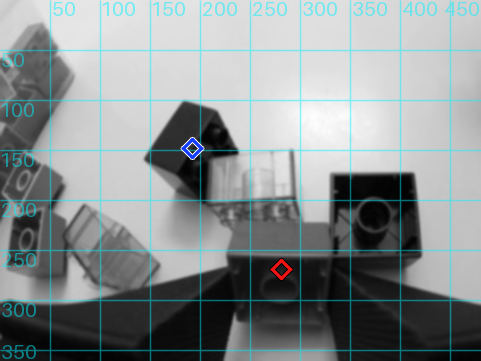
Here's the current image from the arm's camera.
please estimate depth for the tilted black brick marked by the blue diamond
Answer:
The distance from the camera to the tilted black brick marked by the blue diamond is 121 millimeters.
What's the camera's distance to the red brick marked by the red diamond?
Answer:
The scene depth at the red brick marked by the red diamond is 95 millimeters.
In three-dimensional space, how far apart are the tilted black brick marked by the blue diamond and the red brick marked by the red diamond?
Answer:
Measured point to point, the tilted black brick marked by the blue diamond and the red brick marked by the red diamond are 59 millimeters apart.
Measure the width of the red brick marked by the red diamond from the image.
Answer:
To fit around the red brick marked by the red diamond, the fingers should spread 31 millimeters.
